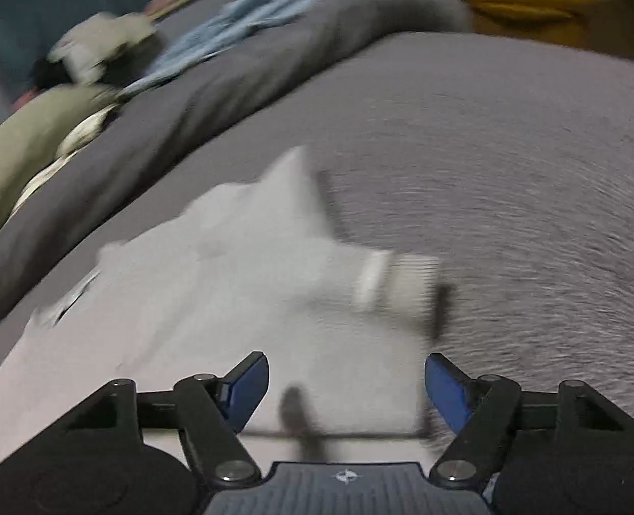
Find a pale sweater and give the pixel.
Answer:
(221,291)

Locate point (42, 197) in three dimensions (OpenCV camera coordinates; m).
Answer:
(-0.520, -0.116, 0.566)

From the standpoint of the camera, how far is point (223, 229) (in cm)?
33.5

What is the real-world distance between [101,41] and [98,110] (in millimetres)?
1405

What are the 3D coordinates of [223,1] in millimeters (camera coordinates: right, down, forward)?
(-641, -1684, 2018)

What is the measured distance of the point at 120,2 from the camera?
196.6 centimetres

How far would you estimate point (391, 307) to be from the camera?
0.623 feet

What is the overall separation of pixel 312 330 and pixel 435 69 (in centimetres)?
38.6

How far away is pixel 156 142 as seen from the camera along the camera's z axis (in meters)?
0.557

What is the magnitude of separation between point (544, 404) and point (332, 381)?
0.395 feet

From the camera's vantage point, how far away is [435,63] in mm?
437

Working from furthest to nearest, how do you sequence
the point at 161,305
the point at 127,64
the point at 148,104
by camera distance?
the point at 127,64 → the point at 148,104 → the point at 161,305

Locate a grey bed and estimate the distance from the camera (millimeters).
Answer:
[546, 179], 215 millimeters

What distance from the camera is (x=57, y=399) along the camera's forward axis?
0.948 feet

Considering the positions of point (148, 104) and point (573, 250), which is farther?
point (148, 104)

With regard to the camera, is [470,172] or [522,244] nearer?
[522,244]

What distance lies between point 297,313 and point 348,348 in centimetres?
4.2

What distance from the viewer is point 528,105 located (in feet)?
0.925

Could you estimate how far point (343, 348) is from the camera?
0.625ft
